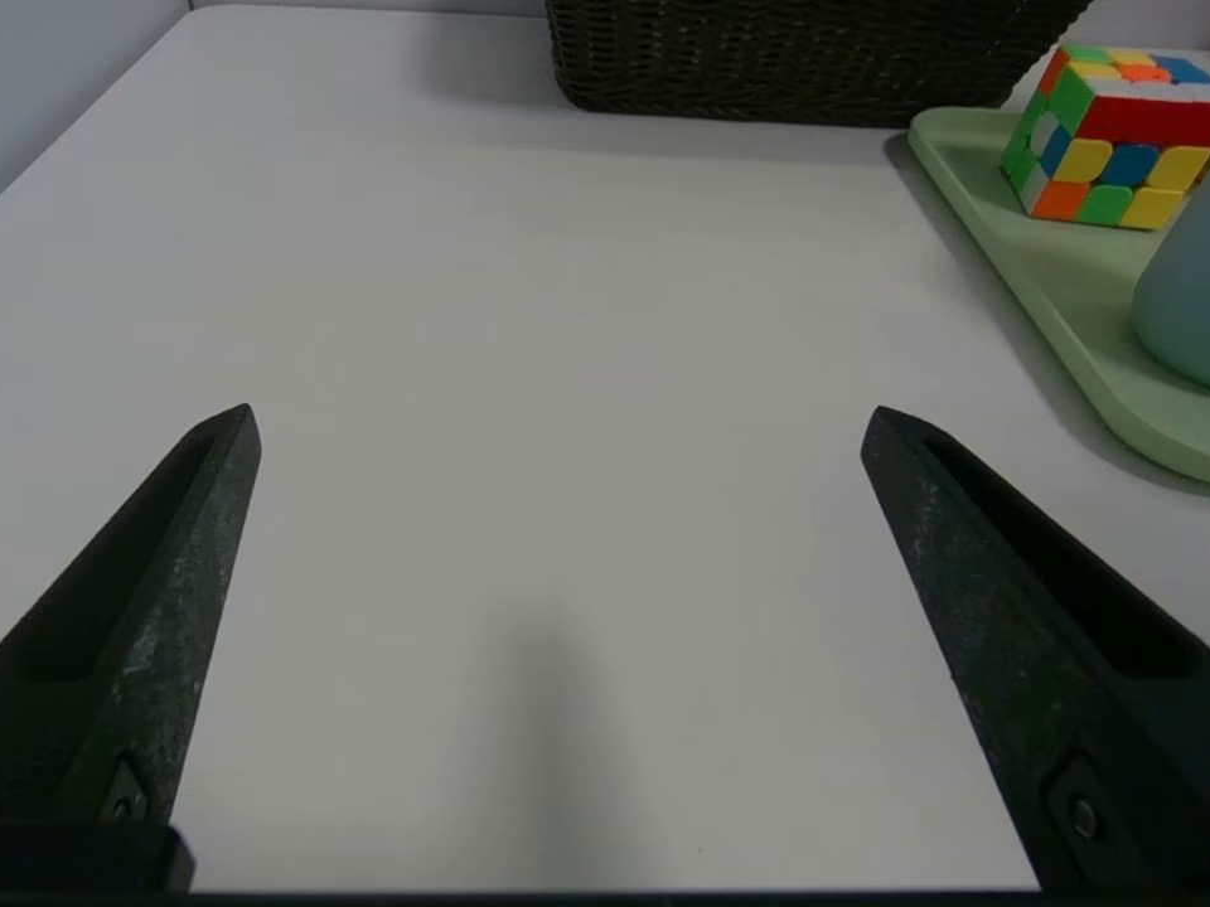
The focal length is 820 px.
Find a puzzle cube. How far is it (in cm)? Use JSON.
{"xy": [1127, 115], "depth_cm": 32.6}
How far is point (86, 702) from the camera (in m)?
0.070
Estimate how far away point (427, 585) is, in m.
0.214
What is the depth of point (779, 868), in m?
0.166
